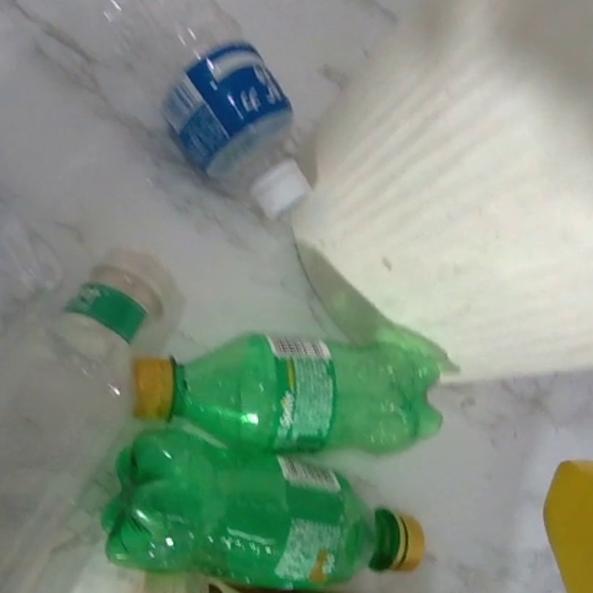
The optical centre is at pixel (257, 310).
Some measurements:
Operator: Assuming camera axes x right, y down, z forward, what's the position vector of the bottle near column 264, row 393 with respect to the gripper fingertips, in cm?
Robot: (0.2, 0.9, 16.7)
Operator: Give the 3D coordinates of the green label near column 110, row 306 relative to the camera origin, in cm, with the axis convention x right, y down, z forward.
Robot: (-6.6, -0.2, 25.4)
